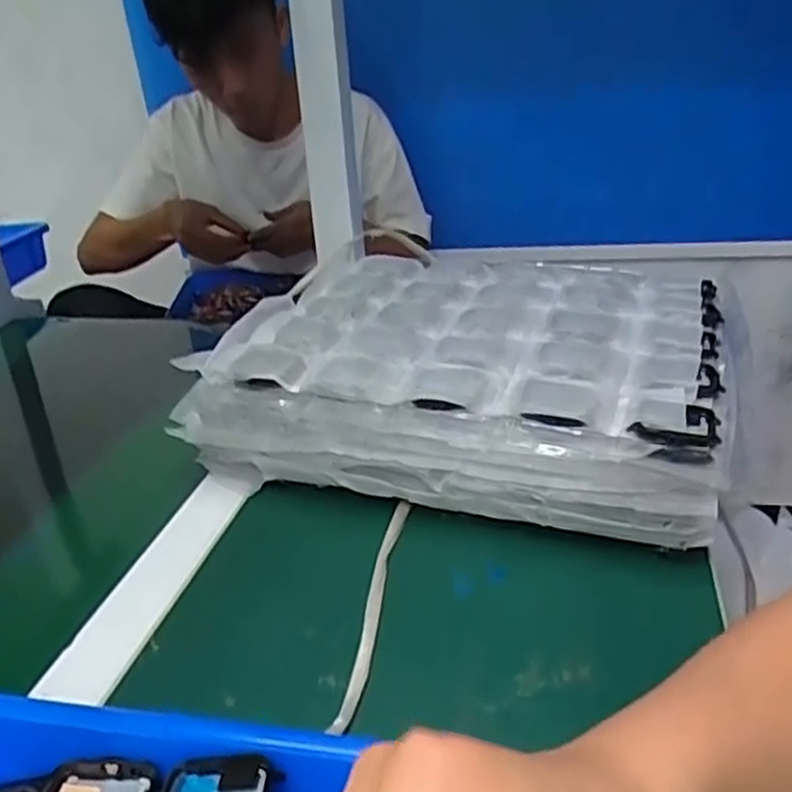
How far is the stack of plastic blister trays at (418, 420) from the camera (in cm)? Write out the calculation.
Opposite edges: (178, 358), (735, 427)
Physical span ~ 40.7 cm
Span in pixels = sqrt((735 - 178)**2 + (427 - 358)**2) = 561 px
Focal length ~ 770 px
Depth = focal length * physical span / span in pixels = 770 * 40.7 / 561 = 55.9 cm
